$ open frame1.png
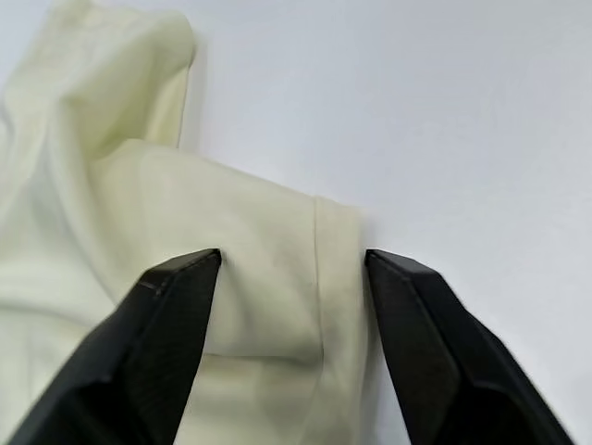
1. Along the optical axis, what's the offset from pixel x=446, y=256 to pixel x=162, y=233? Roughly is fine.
2 centimeters
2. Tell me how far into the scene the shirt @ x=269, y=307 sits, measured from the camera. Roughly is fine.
9 centimeters
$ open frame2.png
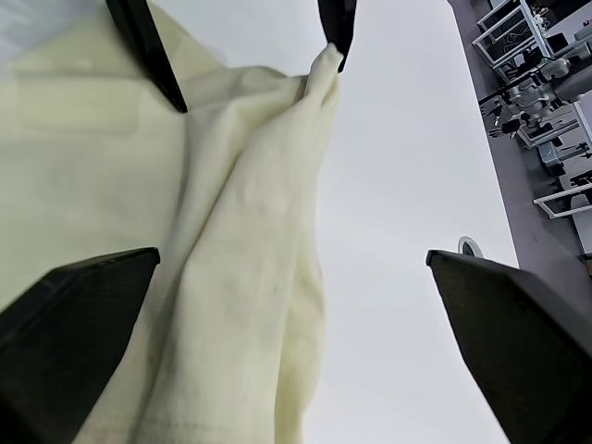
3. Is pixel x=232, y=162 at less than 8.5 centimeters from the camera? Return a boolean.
false
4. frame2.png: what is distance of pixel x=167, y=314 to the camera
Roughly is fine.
11 centimeters
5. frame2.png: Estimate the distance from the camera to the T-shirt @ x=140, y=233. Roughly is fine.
12 centimeters
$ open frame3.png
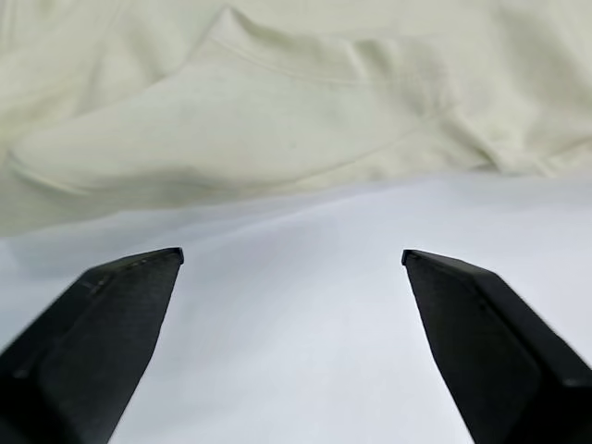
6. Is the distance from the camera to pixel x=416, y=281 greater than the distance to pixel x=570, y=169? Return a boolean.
false
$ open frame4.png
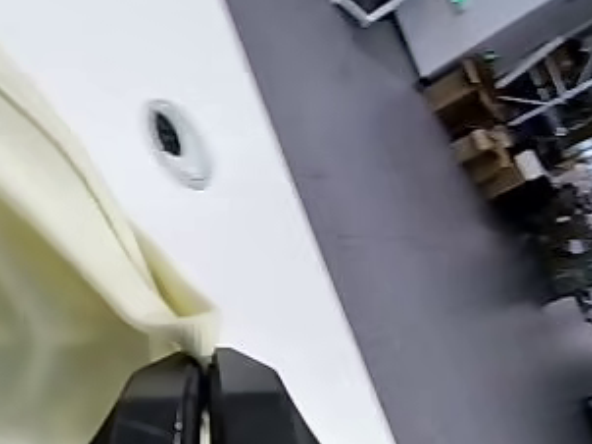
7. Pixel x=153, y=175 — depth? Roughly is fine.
34 centimeters
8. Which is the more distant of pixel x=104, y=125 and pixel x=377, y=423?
pixel x=377, y=423
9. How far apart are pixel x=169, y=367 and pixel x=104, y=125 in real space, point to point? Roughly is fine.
26 centimeters
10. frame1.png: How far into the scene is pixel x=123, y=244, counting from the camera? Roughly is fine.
11 centimeters
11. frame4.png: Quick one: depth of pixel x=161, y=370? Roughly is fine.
8 centimeters
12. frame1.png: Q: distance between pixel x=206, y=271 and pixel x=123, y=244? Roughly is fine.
5 centimeters
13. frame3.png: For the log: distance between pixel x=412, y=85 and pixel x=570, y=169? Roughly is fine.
11 centimeters
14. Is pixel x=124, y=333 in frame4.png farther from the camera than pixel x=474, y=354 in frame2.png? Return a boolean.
true
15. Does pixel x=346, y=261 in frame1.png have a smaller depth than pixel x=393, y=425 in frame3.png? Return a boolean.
true
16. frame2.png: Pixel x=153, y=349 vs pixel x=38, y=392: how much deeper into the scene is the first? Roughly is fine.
6 centimeters
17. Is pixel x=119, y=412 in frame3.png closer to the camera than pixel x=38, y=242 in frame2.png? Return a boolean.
true
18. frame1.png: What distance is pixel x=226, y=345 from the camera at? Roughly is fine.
10 centimeters
